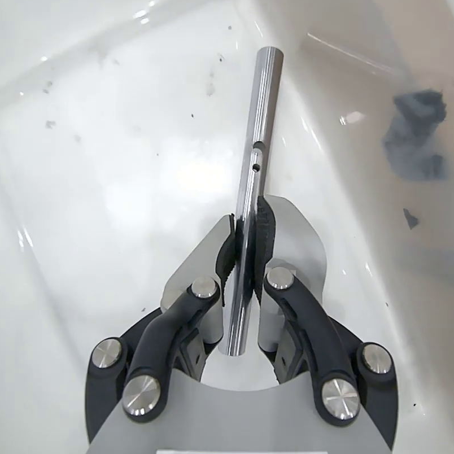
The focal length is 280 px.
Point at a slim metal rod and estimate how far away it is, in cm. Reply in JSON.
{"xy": [269, 65], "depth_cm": 13.6}
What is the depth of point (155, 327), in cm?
7.2
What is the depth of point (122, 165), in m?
0.149
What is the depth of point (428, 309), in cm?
12.1
